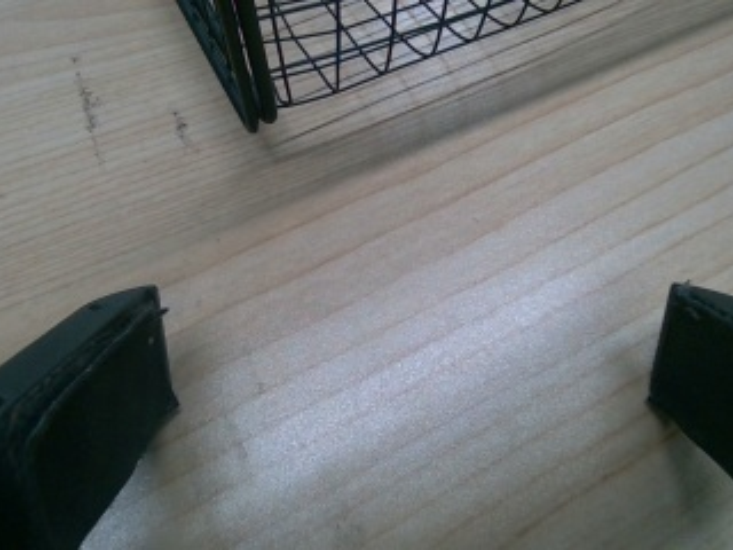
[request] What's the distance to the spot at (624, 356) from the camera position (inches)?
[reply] 4.5 inches
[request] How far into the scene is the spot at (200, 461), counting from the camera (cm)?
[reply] 10.4 centimetres
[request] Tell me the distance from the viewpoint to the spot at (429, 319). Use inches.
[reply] 4.6 inches
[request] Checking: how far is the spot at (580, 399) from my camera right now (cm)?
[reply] 11.0 centimetres
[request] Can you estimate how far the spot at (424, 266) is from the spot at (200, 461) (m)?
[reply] 0.067 metres
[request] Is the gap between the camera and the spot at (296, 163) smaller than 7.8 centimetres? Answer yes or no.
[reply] no
